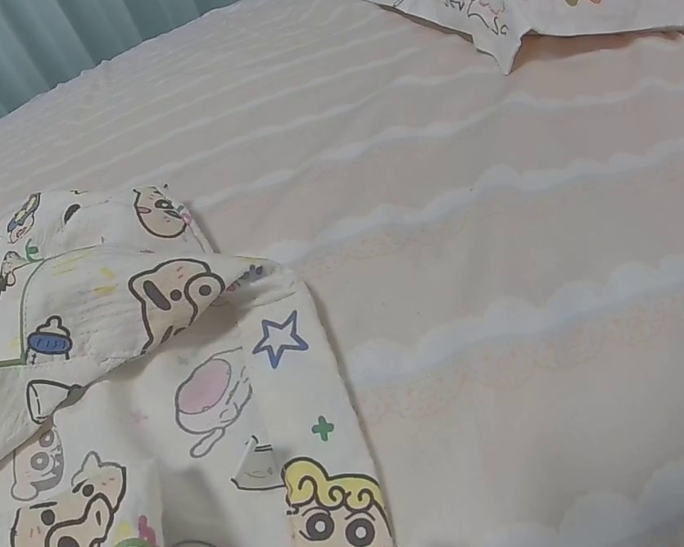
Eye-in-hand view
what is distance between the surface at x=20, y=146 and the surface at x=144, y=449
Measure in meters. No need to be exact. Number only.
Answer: 0.71
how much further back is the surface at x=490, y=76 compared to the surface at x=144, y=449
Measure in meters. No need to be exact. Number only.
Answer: 0.19
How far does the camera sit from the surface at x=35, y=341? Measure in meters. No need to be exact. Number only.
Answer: 0.14
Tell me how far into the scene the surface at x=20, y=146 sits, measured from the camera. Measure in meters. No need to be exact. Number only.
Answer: 0.58
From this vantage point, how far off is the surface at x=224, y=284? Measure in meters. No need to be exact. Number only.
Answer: 0.17
